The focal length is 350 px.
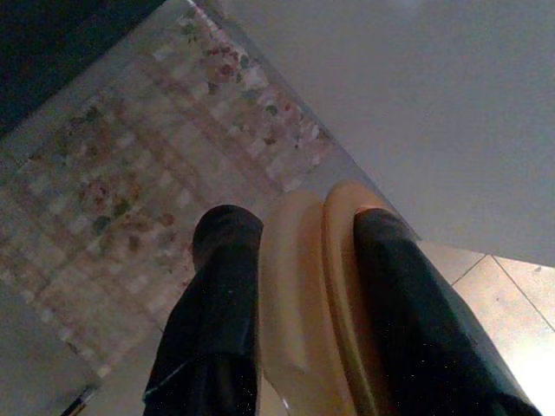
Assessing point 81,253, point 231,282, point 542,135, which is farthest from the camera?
point 81,253

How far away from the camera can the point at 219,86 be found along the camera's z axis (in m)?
0.69

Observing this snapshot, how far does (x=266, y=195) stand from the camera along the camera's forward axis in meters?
0.69

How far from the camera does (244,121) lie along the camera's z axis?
691 mm

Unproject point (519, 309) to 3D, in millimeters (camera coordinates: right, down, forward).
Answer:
(487, 215, 717)

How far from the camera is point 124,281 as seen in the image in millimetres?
678

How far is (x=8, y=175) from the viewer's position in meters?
0.67

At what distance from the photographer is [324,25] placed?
1.269ft

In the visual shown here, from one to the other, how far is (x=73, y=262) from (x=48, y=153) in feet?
0.71

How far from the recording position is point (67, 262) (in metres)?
0.67

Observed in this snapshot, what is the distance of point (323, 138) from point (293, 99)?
0.10 metres

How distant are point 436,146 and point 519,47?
0.17 metres

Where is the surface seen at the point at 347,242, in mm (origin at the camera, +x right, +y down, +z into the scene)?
(14, 8, 77)

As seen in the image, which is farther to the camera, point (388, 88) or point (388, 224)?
point (388, 88)

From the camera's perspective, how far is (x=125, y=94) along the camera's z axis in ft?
2.23

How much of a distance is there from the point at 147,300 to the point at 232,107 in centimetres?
41.5

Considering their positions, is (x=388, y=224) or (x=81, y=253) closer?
(x=388, y=224)

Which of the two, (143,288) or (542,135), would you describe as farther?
(143,288)

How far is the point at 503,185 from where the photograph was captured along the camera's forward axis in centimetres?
32.1

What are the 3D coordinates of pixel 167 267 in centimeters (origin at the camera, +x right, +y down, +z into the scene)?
(-22.4, 12.1, 68.1)

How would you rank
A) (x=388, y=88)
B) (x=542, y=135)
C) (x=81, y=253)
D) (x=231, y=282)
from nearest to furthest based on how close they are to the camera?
(x=231, y=282)
(x=542, y=135)
(x=388, y=88)
(x=81, y=253)

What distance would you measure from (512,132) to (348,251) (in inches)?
9.95
